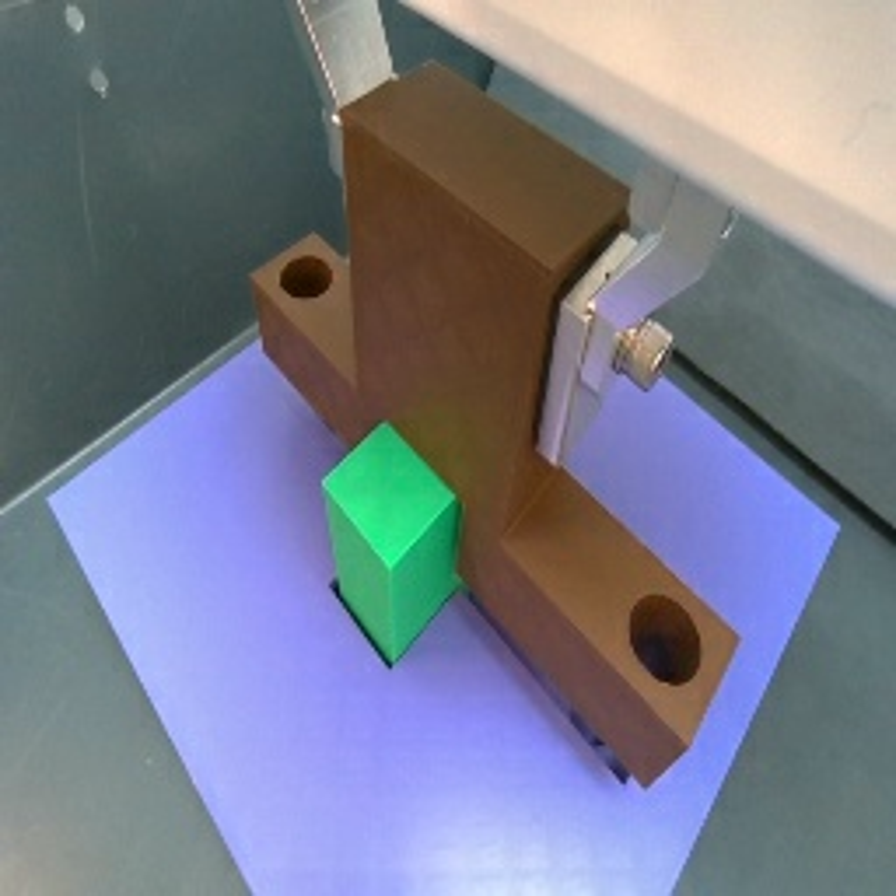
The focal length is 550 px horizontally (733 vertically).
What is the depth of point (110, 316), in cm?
27.6
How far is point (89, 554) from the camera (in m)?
0.201
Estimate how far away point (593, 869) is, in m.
0.164
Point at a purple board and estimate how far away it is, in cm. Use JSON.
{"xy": [211, 666], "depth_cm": 18.5}
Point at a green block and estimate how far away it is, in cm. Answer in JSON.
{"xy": [393, 526], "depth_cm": 15.4}
